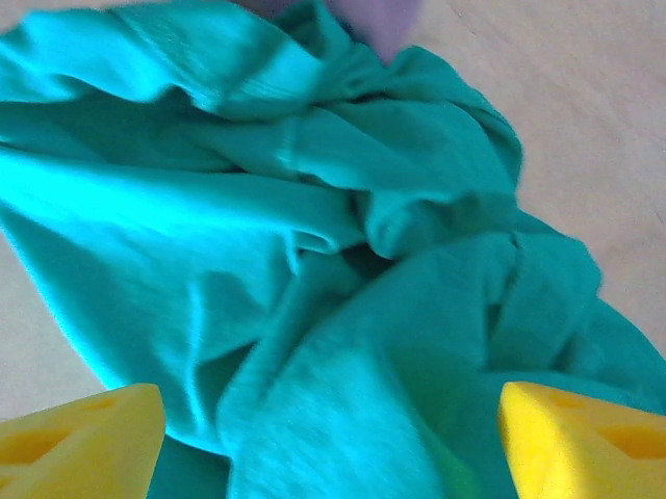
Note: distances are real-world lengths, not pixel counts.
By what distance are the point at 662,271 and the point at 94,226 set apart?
12.70 inches

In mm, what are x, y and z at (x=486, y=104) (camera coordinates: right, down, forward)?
(70, -64, 178)

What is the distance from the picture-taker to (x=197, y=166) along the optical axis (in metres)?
0.138

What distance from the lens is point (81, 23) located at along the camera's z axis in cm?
9.9

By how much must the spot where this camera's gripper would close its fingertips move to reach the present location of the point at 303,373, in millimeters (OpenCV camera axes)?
(-7, -3, 15)

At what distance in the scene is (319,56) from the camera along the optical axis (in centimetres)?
14.7

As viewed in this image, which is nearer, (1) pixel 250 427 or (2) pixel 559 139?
(1) pixel 250 427

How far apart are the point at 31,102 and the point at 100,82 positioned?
0.039 m

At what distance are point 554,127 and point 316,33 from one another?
17.3 centimetres

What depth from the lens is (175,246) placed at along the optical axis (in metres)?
0.142

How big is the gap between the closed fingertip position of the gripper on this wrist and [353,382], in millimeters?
9

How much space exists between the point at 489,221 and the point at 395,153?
44mm

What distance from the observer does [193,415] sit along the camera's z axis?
5.26 inches

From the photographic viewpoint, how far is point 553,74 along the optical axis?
0.847 ft

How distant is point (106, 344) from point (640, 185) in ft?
1.051

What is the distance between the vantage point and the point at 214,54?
109 millimetres

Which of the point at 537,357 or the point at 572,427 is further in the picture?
the point at 537,357

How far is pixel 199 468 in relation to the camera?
0.146 metres

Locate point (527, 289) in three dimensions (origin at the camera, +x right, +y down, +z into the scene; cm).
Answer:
(7.1, 1.4, 14.4)

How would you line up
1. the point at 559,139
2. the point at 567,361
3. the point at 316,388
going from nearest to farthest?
the point at 316,388, the point at 567,361, the point at 559,139

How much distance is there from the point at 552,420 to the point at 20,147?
16.0 centimetres

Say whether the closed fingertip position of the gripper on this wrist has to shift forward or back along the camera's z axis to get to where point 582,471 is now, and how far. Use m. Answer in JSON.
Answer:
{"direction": "back", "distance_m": 0.028}

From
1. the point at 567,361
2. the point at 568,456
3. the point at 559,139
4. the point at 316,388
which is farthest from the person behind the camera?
the point at 559,139

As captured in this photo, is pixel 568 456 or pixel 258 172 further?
pixel 258 172

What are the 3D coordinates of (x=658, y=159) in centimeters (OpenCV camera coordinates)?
(22.7, -6.3, 27.7)

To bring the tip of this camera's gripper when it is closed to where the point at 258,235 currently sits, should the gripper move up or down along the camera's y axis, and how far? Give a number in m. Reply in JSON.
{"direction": "up", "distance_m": 0.040}

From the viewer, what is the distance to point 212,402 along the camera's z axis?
13.1 cm
